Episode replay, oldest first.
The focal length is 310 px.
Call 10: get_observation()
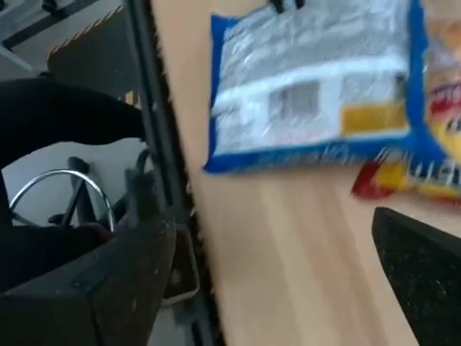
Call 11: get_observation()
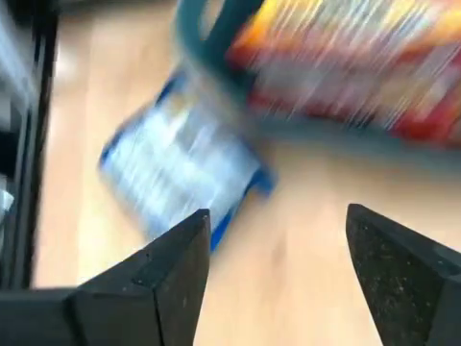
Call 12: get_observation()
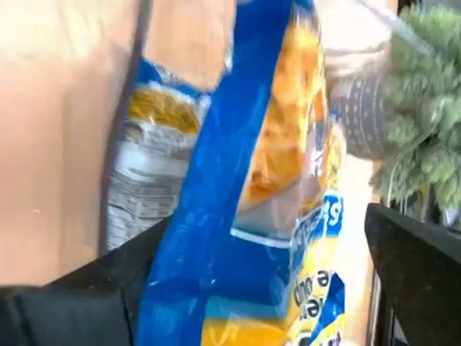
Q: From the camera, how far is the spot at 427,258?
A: Looks like 71 millimeters.
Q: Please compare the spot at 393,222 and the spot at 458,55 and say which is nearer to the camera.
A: Should be the spot at 393,222.
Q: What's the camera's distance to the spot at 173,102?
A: Depth: 165 millimeters.
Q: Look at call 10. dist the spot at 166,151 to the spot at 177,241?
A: It's about 74 millimeters.
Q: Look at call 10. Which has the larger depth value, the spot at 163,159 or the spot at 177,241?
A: The spot at 163,159, I'd say.
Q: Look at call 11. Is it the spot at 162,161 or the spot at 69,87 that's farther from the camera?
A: Farther: the spot at 69,87
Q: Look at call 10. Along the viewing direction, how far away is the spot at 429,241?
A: 77 millimeters.
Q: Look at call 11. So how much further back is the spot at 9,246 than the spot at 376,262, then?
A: 233 millimeters.
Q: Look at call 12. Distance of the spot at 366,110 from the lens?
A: Around 233 millimeters.
